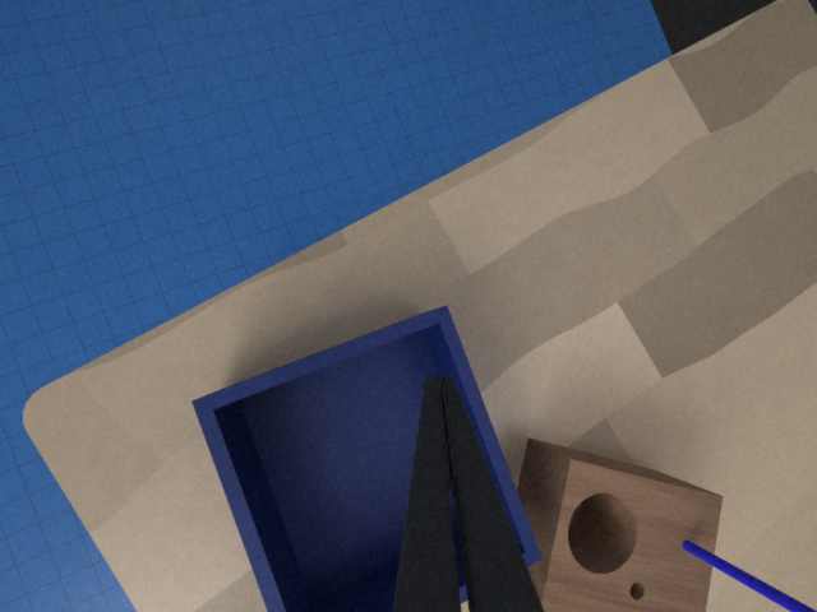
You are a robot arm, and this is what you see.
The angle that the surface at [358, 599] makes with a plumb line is 0 degrees.
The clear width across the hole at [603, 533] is 3.6 centimeters.
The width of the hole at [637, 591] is 0.8 centimeters.
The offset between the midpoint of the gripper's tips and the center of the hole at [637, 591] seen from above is 15.1 centimeters.
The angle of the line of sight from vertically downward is 12 degrees.
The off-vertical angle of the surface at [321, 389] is 90 degrees.
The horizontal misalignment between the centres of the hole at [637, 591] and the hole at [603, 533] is 3.2 centimeters.
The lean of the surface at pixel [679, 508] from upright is 90 degrees.
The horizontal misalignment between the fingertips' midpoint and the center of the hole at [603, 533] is 12.0 centimeters.
